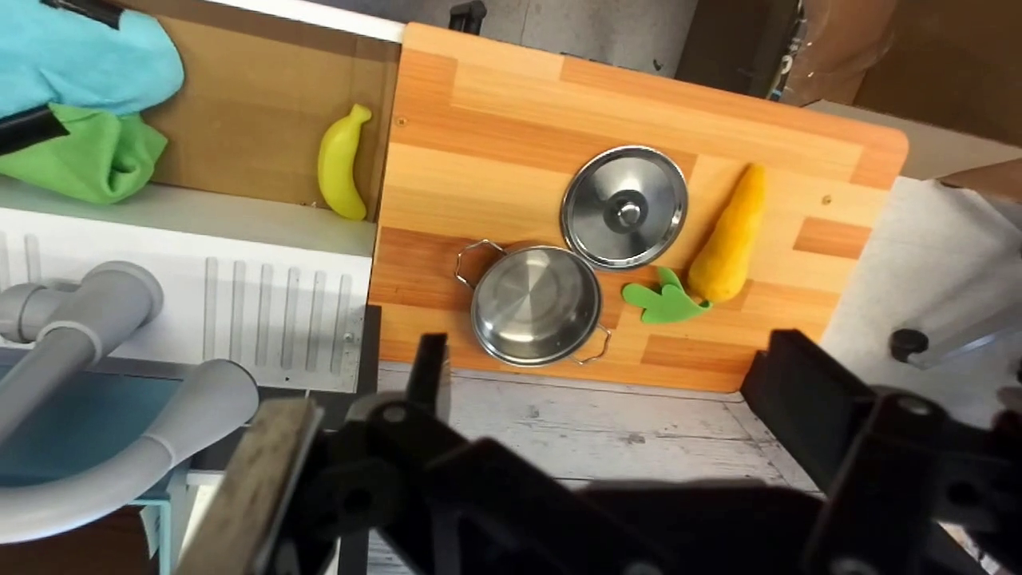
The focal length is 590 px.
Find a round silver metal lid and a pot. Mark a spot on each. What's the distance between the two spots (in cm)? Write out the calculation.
Round silver metal lid: pixel (626, 198), depth ~ 43.3 cm
Pot: pixel (537, 298), depth ~ 45.5 cm
Difference in the image plane ~ 9.8 cm
Depth difference = 45.5 - 43.3 = 2.2 cm
Straight-line distance = sqrt(difference in the image plane**2 + depth difference**2) = sqrt(9.8**2 + 2.2**2) = 10.0 cm
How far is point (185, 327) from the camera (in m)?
0.425
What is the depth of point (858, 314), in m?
1.248
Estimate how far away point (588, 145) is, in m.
0.414
